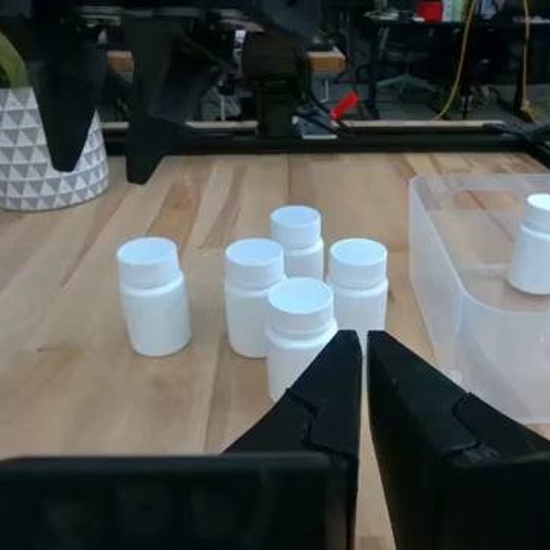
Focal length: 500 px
<question>If crop_x is updated from the cap at (356, 254)'s center x to the outer bottle at (150, 274)'s center x, does the crop move toward the left or right?</question>
<answer>left</answer>
<question>If this photo were mirrored left to right, would the outer bottle at (150, 274) end up on the right half?</question>
<answer>yes</answer>
